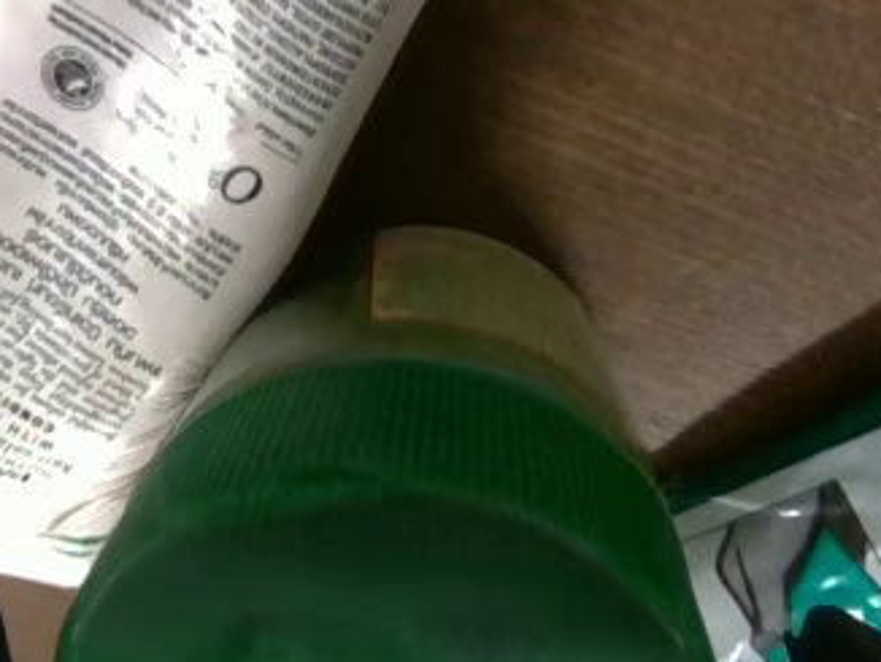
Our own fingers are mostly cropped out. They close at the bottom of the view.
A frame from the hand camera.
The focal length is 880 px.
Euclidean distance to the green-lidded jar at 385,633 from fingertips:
2 cm.
